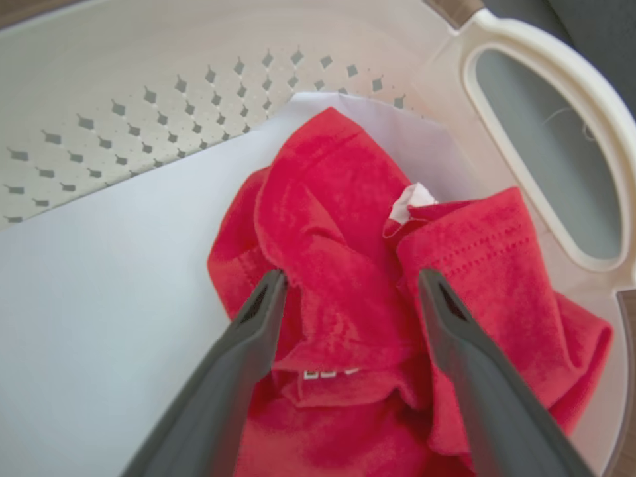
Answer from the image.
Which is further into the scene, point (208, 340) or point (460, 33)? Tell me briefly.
Checking point (208, 340) against point (460, 33), the farther from the camera turns out to be point (208, 340).
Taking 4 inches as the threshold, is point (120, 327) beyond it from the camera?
yes
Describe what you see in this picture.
Two dark gripper fingers reach over crumpled red fabric lying in a white plastic basket with small holes in its side and a large handle opening.
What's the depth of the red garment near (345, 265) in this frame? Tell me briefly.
Seen from the camera, the red garment near (345, 265) lies at a depth of 4.8 inches.
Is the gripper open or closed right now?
The gripper is open.
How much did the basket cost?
I can't tell what it cost from the photo.
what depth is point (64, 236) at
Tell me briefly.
The distance from the camera to point (64, 236) is 6.4 inches.
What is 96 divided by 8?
It's 12.
